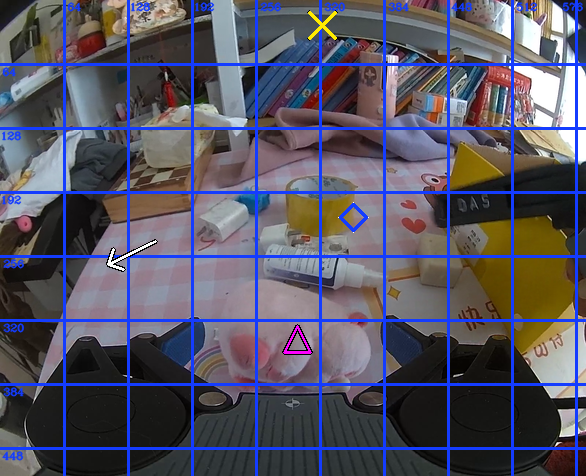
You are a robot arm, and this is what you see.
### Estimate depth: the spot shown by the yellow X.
About 21.0 inches.

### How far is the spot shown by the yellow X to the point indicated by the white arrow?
About 28.9 inches.

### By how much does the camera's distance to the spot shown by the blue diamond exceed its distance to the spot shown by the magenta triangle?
About 7.5 inches.

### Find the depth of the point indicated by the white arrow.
About 11.8 inches.

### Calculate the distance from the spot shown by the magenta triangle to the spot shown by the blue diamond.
About 8.9 inches.

